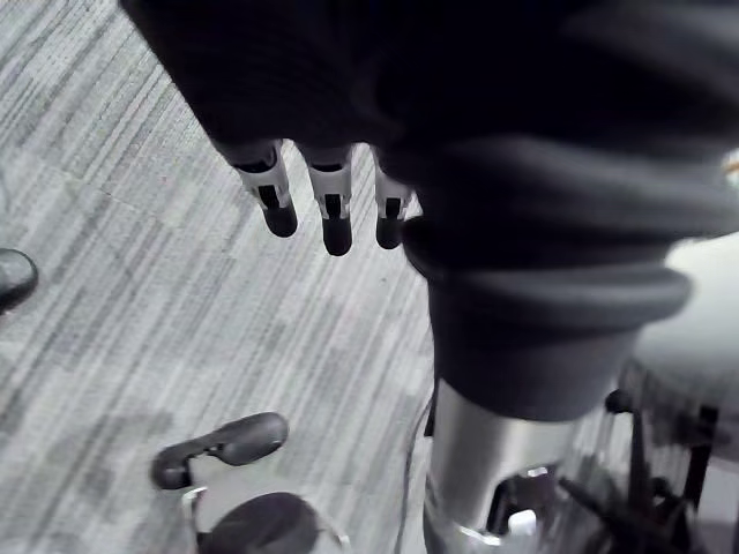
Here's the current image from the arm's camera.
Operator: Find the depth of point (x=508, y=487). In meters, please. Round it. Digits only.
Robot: 0.12
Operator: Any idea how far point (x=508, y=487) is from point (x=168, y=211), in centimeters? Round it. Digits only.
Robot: 58
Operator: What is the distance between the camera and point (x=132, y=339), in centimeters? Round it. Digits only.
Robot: 51
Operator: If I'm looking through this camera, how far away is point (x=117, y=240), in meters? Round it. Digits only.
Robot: 0.51
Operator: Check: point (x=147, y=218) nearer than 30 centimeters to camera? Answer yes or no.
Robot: no
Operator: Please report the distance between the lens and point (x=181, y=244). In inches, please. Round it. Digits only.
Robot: 21
